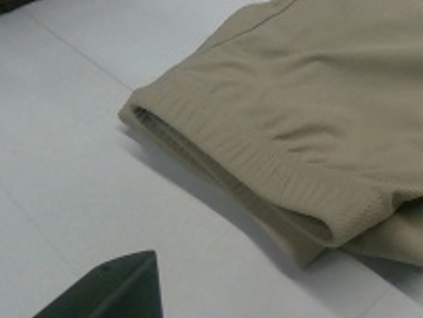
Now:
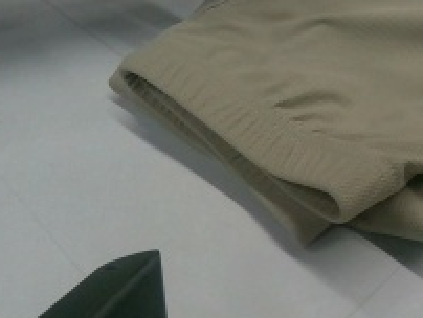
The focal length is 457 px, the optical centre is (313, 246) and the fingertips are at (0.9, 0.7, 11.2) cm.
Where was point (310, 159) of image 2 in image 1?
[306, 188]
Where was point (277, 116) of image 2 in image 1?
[276, 147]
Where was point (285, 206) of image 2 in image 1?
[284, 231]
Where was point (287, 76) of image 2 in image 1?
[285, 110]
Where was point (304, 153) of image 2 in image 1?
[301, 183]
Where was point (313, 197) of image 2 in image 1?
[308, 224]
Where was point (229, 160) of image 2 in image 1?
[231, 188]
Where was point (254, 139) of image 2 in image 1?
[254, 169]
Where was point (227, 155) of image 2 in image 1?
[229, 184]
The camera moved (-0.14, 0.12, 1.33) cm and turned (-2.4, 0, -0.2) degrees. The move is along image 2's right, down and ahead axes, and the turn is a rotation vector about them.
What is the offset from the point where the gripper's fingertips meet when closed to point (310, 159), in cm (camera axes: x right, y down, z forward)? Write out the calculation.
Match in image 1: (306, 188)
Lens distortion: small
Corrected for the turn = (306, 188) rotated by (2.4, 0, 0.2) degrees = (306, 168)
Parallax in y = 168 - 159 = 9 px, too small to triangulate
Depth ~ 16.5 cm
Right of the camera = (x - centre x) * depth / focal length = (310 - 313) * 16.5 / 457 = -0.1 cm
Down from the camera = (y - centre y) * depth / focal length = (159 - 246) * 16.5 / 457 = -3.1 cm
From the fingertips = (right, down, depth) - fingertips = (-0.1, -3.1, 16.5) - (0.9, 0.7, 11.2) = (-1.0, -3.8, 5.3) cm
Between the fingers? no
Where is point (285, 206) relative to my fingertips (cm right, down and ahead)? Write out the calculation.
Match in image 1: (284, 231)
Lens distortion: small
Corrected for the turn = (284, 231) rotated by (2.4, 0, 0.2) degrees = (284, 212)
Parallax in y = 212 - 206 = 6 px, too small to triangulate
Depth ~ 17.6 cm
Right of the camera = (x - centre x) * depth / focal length = (285 - 313) * 17.6 / 457 = -1.1 cm
Down from the camera = (y - centre y) * depth / focal length = (206 - 246) * 17.6 / 457 = -1.5 cm
From the fingertips = (right, down, depth) - fingertips = (-1.1, -1.5, 17.6) - (0.9, 0.7, 11.2) = (-2.0, -2.2, 6.4) cm
Between the fingers? no
